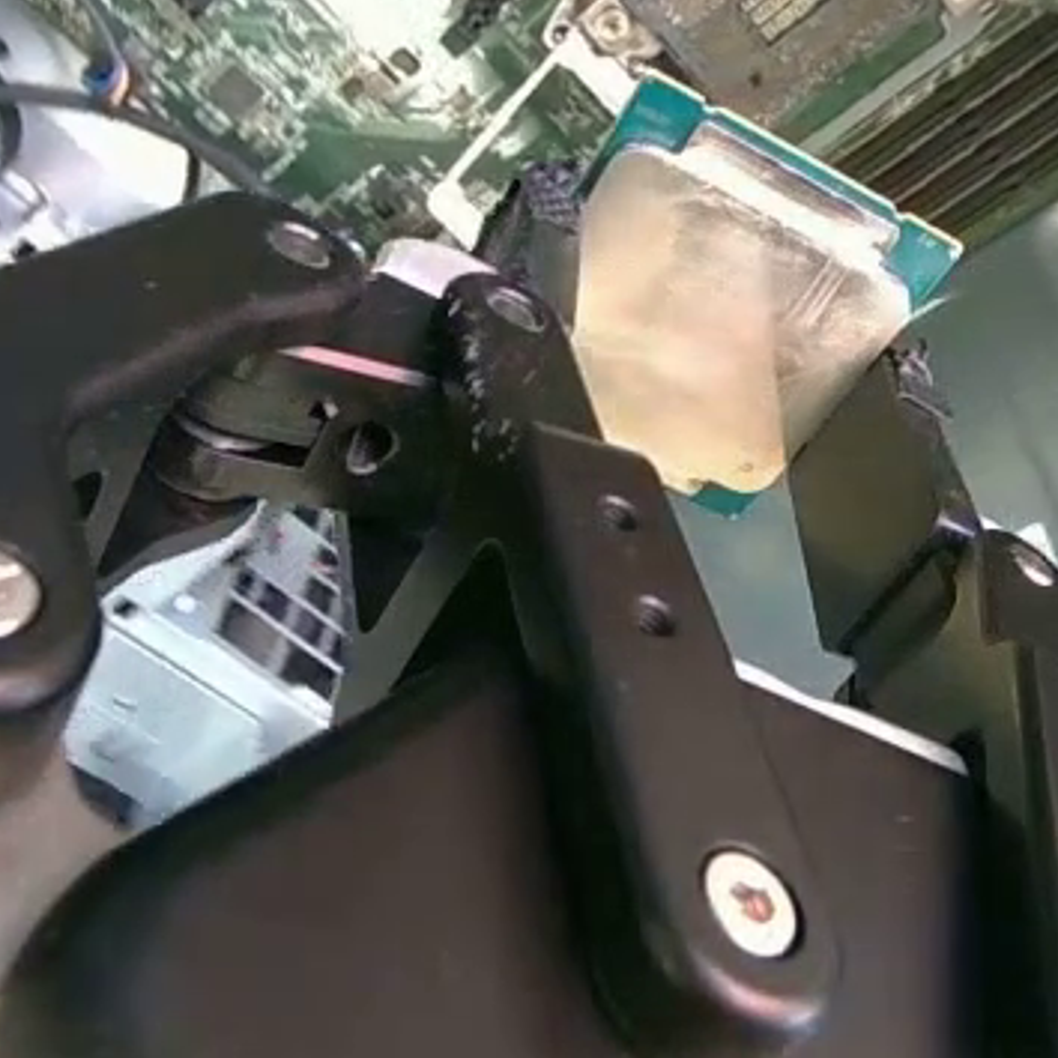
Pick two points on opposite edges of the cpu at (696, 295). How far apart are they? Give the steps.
Real size ≈ 4.0 cm
Opposite edges: (577, 228), (850, 383)
Size in the image = √((850 − 577)² + (383 − 228)²) = 314 px
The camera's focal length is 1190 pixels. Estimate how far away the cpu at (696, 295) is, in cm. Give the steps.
Distance = focal length × real size / size in the image = 1190 × 4.0 / 314 = 15.2 cm
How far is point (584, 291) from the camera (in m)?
0.142
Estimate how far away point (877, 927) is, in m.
0.072
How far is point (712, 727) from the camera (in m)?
0.071
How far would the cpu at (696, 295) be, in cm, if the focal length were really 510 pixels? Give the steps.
Distance = focal length × real size / size in the image = 510 × 4.0 / 314 = 6.5 cm
